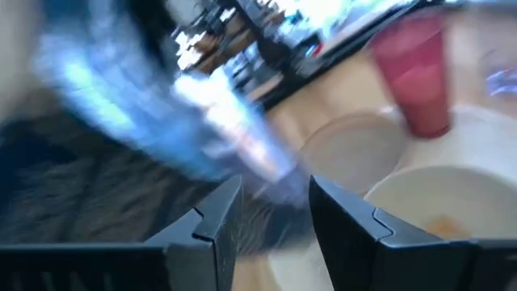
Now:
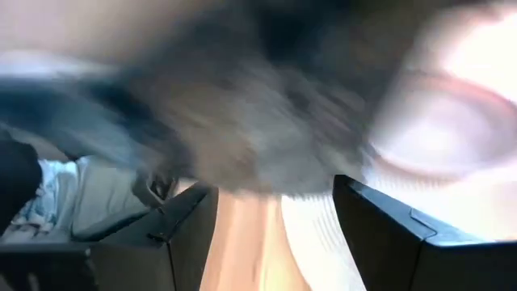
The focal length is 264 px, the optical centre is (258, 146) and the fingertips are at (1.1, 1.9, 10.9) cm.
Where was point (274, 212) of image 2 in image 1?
[265, 272]
